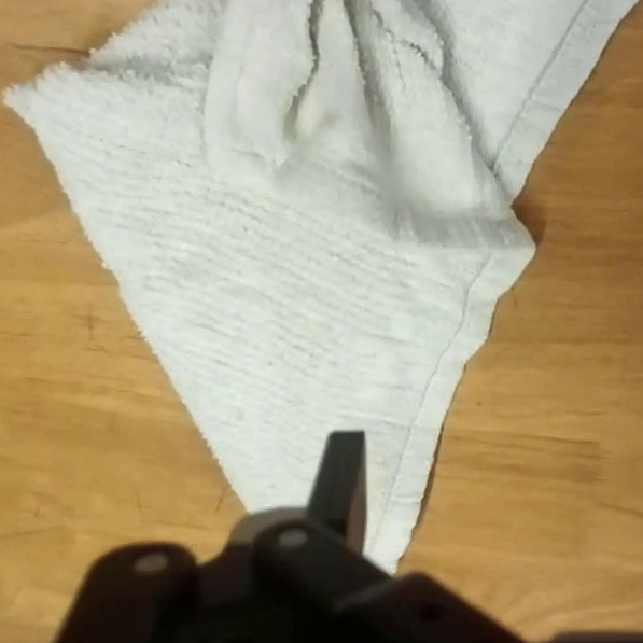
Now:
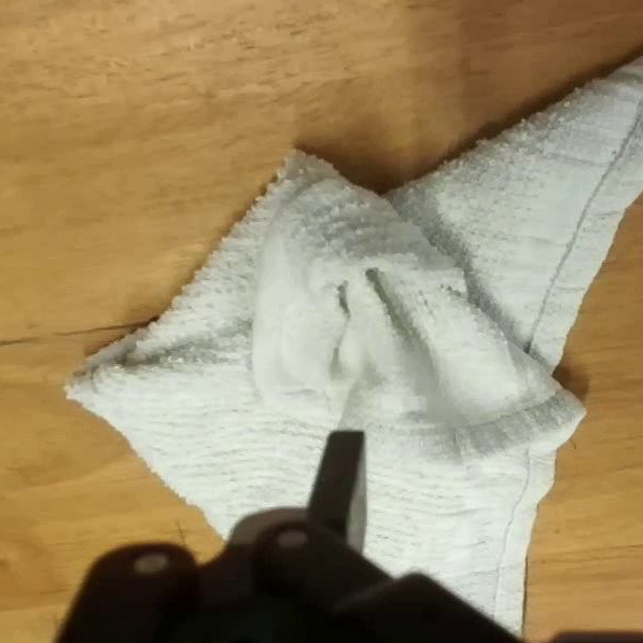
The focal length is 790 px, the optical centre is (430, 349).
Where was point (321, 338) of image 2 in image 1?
[282, 80]
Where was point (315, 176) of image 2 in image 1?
out of view
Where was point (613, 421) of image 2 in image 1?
[559, 282]
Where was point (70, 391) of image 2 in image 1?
[8, 94]
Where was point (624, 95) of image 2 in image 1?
out of view
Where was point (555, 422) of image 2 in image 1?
[501, 241]
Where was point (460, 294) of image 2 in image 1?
[434, 67]
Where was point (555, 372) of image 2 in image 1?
[512, 204]
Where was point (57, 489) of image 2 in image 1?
out of view
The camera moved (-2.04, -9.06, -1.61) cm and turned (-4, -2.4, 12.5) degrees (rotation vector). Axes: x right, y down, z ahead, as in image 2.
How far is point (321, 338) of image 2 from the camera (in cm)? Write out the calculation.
Same point in image 1: (282, 80)
Lens distortion: small
With the camera's turn undone = (282, 80) rotated by (4, 2.4, -12.5) degrees = (251, 56)
Disparity in y = 56 - 338 = -282 px
Pixels from centre = 56 - 349 = -293 px
Depth = (focal length * move down - pixels from centre * move ahead) / disparity = (790 * (-9.06) - (-293) * (-1.61)) / (-282) = (-7157.4 - 471.73) / (-282) = -7629.13 / (-282) = 27.1 cm
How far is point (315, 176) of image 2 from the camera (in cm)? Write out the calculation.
Same point in image 1: out of view, so can't triangulate
Estimated depth ~ 24.0 cm
